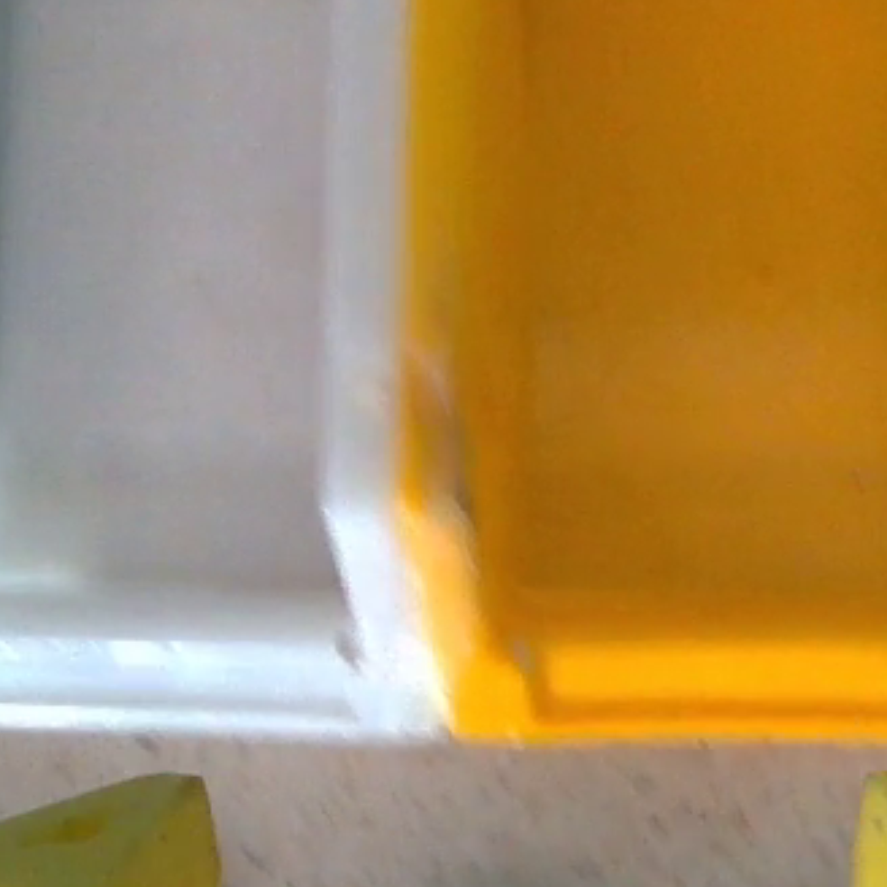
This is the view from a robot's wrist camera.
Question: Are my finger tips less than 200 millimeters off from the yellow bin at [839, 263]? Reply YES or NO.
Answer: YES

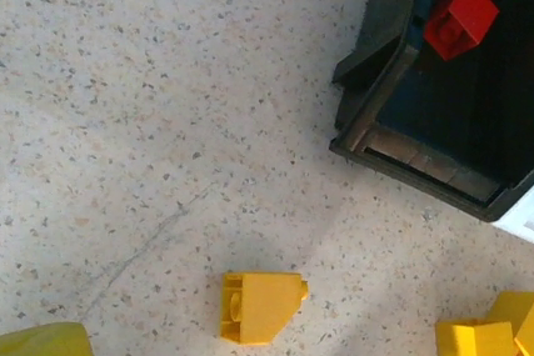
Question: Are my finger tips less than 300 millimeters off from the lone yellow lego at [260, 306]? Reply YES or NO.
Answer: YES

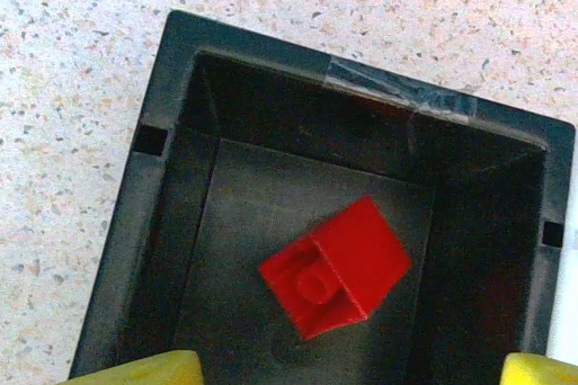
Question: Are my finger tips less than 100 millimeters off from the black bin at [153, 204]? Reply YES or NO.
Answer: YES

